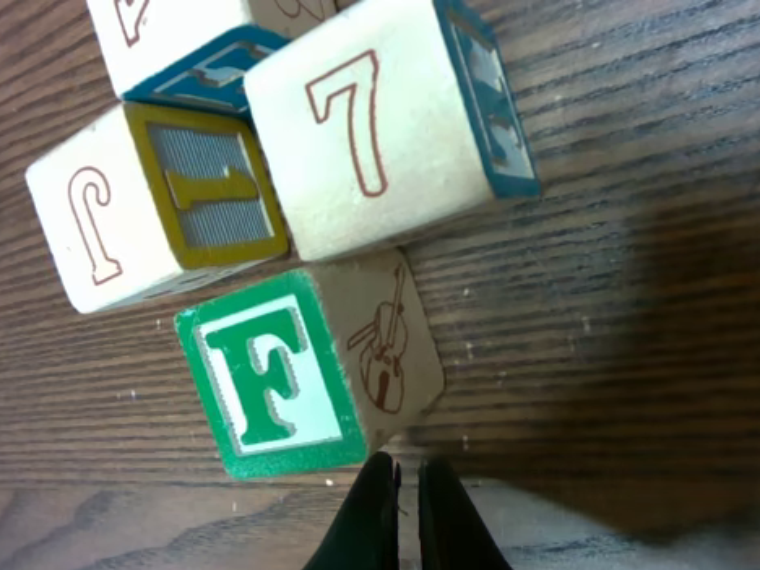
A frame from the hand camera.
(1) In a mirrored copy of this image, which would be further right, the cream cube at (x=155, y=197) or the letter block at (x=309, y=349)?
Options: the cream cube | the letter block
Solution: the cream cube
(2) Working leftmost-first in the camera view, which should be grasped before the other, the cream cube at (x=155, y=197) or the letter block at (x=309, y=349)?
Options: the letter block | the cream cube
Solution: the cream cube
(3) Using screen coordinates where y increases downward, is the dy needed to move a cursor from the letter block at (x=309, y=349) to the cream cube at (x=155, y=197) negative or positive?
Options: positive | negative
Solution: negative
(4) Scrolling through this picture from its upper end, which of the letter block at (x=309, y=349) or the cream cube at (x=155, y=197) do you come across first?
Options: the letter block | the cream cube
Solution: the cream cube
